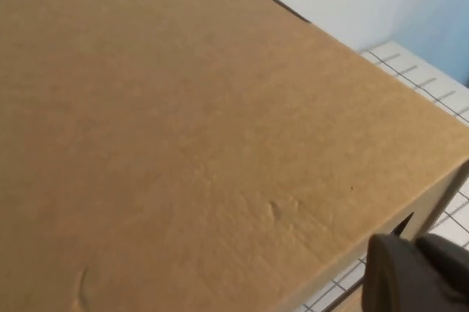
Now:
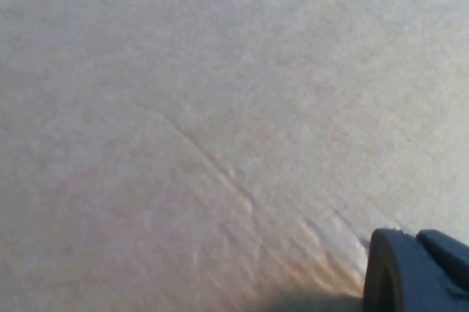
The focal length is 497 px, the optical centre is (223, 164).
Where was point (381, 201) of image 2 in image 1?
[284, 183]
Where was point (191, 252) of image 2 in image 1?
[179, 200]
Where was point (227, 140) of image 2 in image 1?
[202, 153]
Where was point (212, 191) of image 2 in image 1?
[192, 175]
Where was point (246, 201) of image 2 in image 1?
[209, 180]
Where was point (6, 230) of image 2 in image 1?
[93, 187]
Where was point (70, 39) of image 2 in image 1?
[125, 106]
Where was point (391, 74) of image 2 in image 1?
[303, 122]
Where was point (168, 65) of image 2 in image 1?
[175, 117]
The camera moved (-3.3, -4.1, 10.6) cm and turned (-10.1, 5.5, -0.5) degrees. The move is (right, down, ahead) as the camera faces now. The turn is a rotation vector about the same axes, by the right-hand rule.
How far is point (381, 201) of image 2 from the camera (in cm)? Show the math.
Same point in image 1: (284, 183)
Lens distortion: small
Without the rotation = (284, 183) rotated by (10.1, -5.5, 0.5) degrees = (236, 95)
Shift in x = 236 - 381 = -145 px
Pixels from centre = 236 - 223 = 13 px
Depth = (focal length × move right - pixels from centre × move ahead) / shift = (497 × (-3.3) - 13 × 10.6) / (-145) = (-1640.1 - 137.8) / (-145) = -1777.9 / (-145) = 12.3 cm
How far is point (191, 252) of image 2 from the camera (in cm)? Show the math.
Same point in image 1: (179, 200)
Lens distortion: small
Without the rotation = (179, 200) rotated by (10.1, -5.5, 0.5) degrees = (130, 111)
Shift in y = 111 - 252 = -141 px
Pixels from centre = 111 - 164 = -53 px
Depth = (focal length × move down - pixels from centre × move ahead) / shift = (497 × (-4.1) - (-53) × 10.6) / (-141) = (-2037.7 - (-561.8)) / (-141) = -1475.9 / (-141) = 10.5 cm
